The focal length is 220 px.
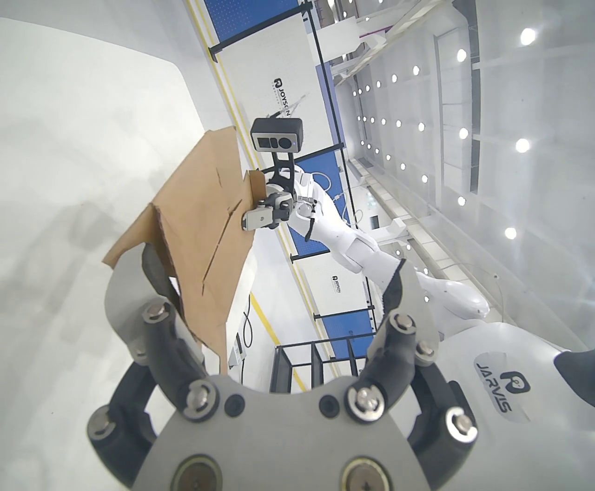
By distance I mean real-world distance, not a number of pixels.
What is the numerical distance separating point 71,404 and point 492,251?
5.506m

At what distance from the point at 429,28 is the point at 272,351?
235.81 inches

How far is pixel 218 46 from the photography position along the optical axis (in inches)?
91.25

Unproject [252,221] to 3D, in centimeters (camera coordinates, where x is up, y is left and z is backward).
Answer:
(3.4, 3.7, -26.3)

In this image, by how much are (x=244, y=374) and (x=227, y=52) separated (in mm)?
3210

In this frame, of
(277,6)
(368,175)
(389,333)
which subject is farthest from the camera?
(368,175)

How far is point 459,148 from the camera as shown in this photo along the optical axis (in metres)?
4.022

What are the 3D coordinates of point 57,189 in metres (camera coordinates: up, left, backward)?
(0.064, 0.242, -0.221)

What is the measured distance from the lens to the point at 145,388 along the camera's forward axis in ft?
0.238

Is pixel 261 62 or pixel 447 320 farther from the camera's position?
pixel 261 62

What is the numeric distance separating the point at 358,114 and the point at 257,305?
641.3cm

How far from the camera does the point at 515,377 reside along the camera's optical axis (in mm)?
274

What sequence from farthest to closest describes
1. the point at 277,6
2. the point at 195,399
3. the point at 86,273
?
1. the point at 277,6
2. the point at 86,273
3. the point at 195,399

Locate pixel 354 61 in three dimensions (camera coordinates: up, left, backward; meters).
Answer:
(4.194, -1.574, -4.736)

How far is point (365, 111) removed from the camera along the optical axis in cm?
613.1

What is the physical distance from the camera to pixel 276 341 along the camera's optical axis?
2.335 m

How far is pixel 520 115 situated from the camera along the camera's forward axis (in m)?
2.838

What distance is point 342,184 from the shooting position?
2875 millimetres

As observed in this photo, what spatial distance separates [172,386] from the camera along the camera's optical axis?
0.062 m

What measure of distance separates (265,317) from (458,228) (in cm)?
457.9

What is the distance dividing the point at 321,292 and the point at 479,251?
3.190 metres

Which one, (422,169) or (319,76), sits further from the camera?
(422,169)

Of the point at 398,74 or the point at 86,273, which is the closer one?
the point at 86,273
